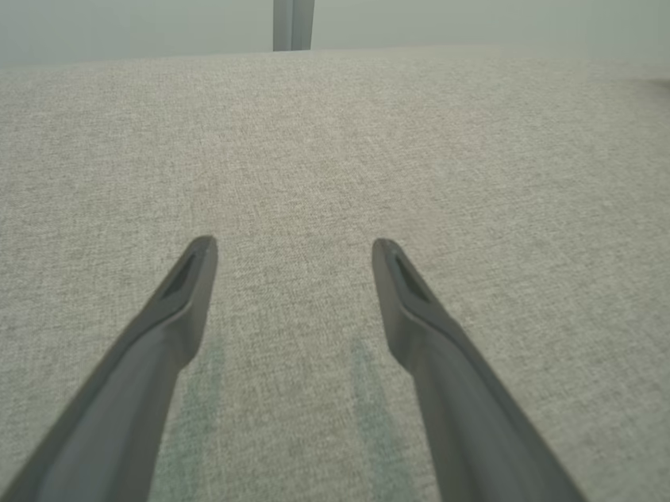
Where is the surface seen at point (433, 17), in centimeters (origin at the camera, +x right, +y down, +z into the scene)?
(17.8, -42.3, 70.1)

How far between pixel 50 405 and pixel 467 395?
11.2 cm

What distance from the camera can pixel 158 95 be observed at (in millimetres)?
231

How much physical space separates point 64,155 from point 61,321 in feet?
0.34

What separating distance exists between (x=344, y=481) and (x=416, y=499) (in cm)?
1.9

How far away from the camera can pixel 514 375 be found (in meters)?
0.14

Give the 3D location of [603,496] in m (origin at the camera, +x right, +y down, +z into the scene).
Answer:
(0.076, 0.069, 0.119)

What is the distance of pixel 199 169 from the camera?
0.18 m

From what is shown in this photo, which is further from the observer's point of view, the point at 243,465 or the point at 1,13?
the point at 1,13

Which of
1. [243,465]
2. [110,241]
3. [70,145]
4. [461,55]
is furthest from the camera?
[461,55]

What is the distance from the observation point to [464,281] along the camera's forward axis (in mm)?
159

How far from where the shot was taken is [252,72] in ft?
0.90

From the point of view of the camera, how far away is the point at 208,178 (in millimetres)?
176

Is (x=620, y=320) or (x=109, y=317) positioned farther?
(x=620, y=320)

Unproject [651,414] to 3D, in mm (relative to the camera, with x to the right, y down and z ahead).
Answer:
(102, 53, 138)

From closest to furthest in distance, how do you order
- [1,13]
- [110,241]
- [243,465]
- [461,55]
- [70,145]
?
[243,465], [110,241], [70,145], [461,55], [1,13]

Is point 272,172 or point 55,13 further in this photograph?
point 55,13

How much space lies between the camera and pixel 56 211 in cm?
14.9

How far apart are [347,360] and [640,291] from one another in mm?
128

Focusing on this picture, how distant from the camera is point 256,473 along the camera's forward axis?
0.343 feet

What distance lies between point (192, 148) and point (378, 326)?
0.13m

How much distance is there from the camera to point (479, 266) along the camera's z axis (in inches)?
6.47

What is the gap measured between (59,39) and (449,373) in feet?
2.19
